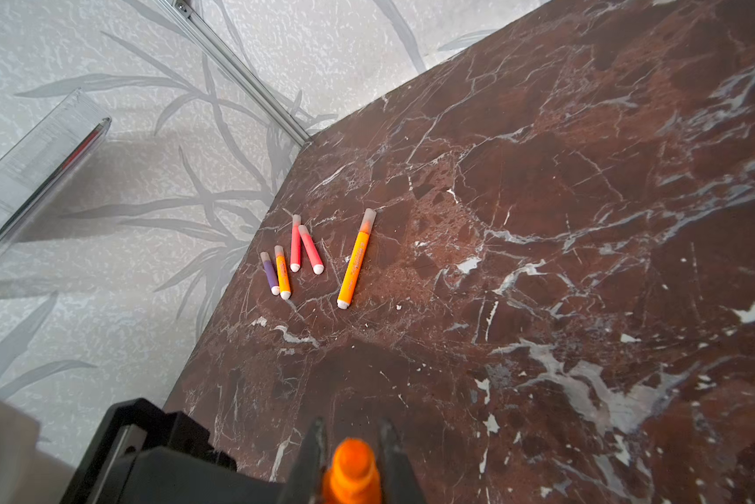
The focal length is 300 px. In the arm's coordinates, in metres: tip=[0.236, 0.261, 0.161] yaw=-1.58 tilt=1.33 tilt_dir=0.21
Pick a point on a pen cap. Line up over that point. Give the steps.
Pen cap: pixel (368, 220)
Going straight down, the gripper lands at: (513, 493)
Offset right in the picture ≈ -0.073 m
Offset up in the picture ≈ 0.284 m
Picture right, in the arm's axes = (cos(yaw), sin(yaw)) = (cos(-1.58), sin(-1.58)) = (-0.009, -1.000)
Picture up, in the arm's axes = (-sin(yaw), cos(yaw)) = (1.000, -0.009)
Move = offset right × picture right + offset up × picture up = -0.073 × (-0.009, -1.000) + 0.284 × (1.000, -0.009) = (0.285, 0.070) m
Goal = tip + move = (0.236, 0.261) + (0.285, 0.070) = (0.521, 0.331) m
Length of the move = √(0.285² + 0.070²) = 0.293 m
Lined up before moving (within 0.02 m)? 0.293 ≥ 0.02, so no
